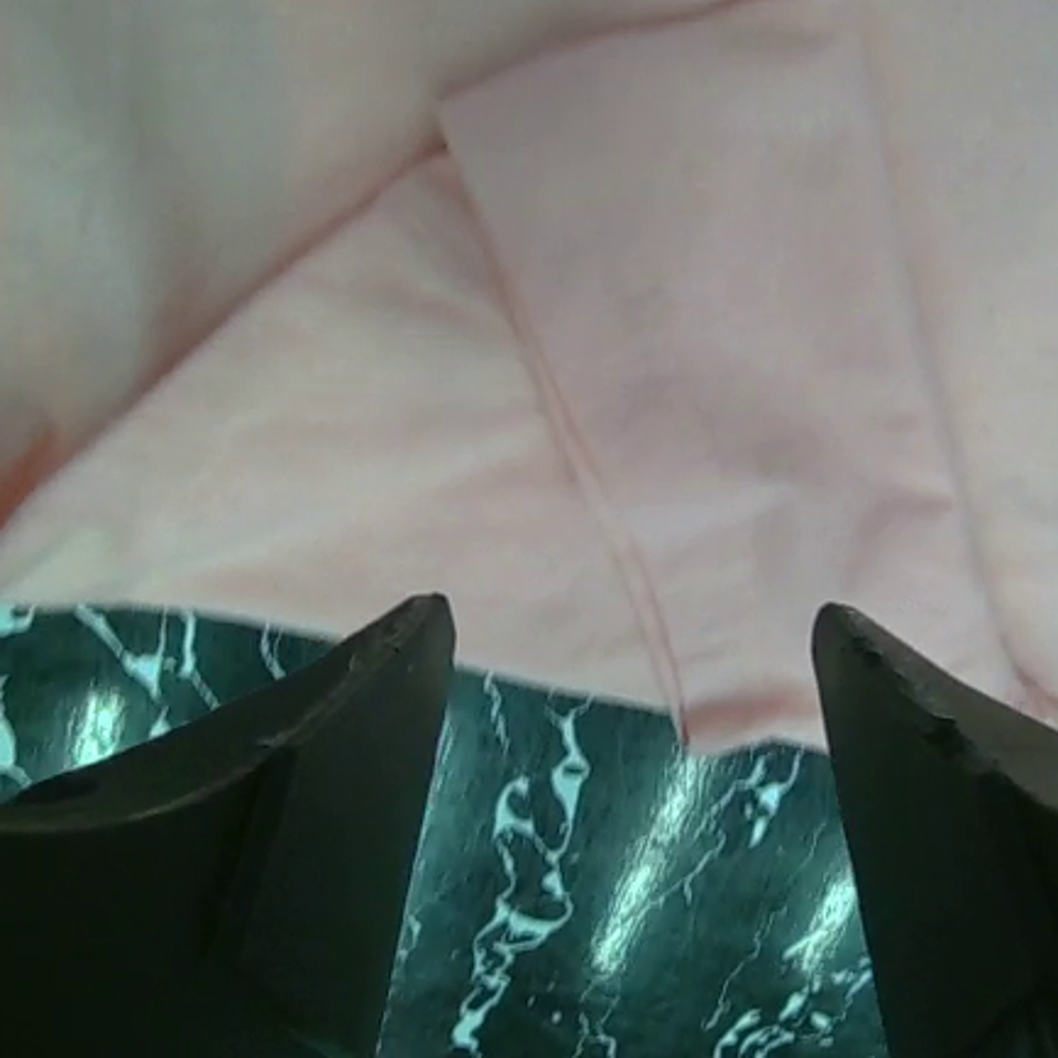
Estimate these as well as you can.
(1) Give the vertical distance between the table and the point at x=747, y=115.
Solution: 0.0 cm
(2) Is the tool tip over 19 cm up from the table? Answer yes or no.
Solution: No
